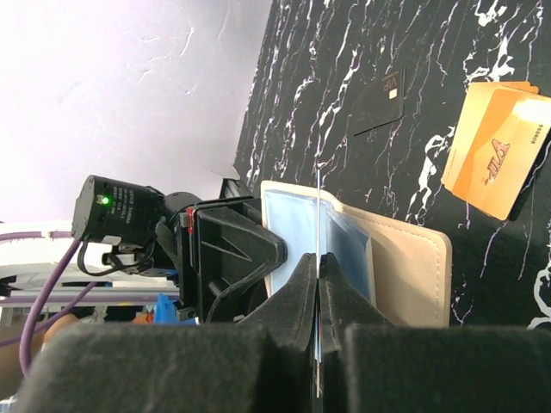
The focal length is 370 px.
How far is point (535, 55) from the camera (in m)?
0.26
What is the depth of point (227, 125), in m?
0.82
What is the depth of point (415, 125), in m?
0.36
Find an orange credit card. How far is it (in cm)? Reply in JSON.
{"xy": [522, 112], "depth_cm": 25.7}
